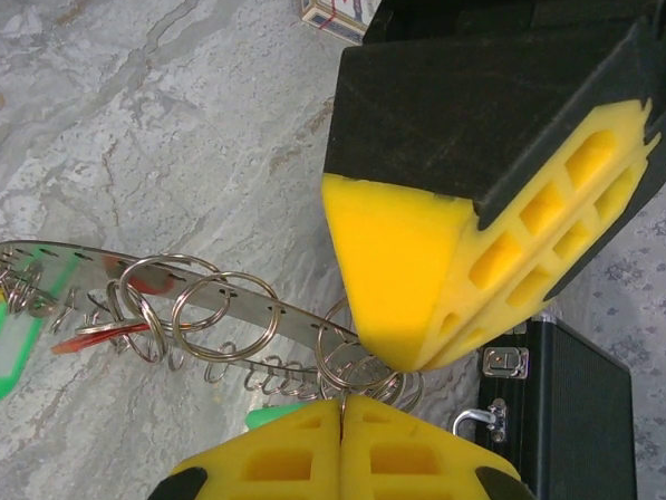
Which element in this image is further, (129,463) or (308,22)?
(308,22)

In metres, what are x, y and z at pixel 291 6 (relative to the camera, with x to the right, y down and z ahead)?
(-0.032, -0.188, 0.336)

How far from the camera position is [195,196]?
0.843ft

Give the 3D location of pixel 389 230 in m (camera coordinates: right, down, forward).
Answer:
(0.010, -0.003, 0.076)

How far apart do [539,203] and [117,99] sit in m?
0.234

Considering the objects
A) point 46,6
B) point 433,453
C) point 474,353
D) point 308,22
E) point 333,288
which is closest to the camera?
point 433,453

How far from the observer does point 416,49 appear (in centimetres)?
8.4

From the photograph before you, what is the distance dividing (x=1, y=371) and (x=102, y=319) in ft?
0.141

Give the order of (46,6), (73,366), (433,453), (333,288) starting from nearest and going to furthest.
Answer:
(433,453)
(73,366)
(46,6)
(333,288)

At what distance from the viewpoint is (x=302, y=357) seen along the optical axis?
0.284 metres

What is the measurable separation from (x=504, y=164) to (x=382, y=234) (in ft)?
0.078

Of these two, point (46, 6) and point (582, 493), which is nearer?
point (46, 6)

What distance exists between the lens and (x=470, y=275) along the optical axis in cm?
8.0

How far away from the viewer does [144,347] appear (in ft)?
0.730

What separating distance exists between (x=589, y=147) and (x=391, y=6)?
0.057m

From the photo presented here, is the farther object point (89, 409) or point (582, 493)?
point (582, 493)

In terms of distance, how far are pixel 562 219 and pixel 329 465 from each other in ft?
0.195

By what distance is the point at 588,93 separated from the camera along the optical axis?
0.204ft

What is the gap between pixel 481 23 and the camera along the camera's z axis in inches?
3.26

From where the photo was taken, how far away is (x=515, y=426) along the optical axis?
35.5cm

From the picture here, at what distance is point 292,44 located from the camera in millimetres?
330

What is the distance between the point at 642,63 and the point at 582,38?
1.1 centimetres

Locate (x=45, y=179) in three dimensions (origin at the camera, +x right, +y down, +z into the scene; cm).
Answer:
(-13.8, -3.4, 20.8)
